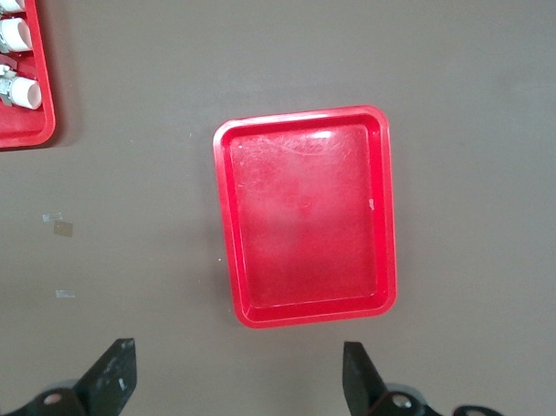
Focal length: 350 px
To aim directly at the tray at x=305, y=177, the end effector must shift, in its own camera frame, up.
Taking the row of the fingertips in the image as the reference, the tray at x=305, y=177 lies above it.
